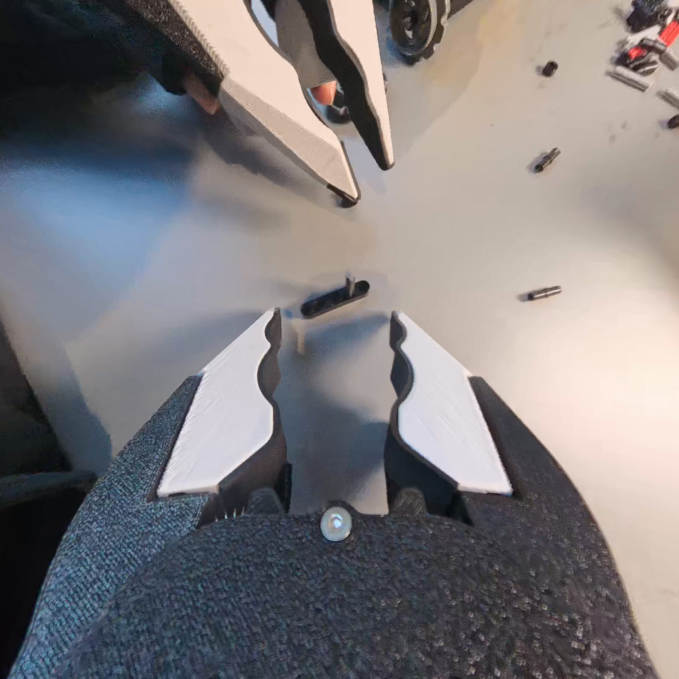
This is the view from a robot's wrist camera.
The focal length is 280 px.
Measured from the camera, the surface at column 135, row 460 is 6.6 cm away.
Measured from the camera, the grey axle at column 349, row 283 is 15.3 cm away.
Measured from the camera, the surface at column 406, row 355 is 10.1 cm away.
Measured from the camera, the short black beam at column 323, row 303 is 15.3 cm away.
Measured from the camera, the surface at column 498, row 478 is 6.3 cm away.
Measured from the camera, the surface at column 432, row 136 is 17.6 cm away.
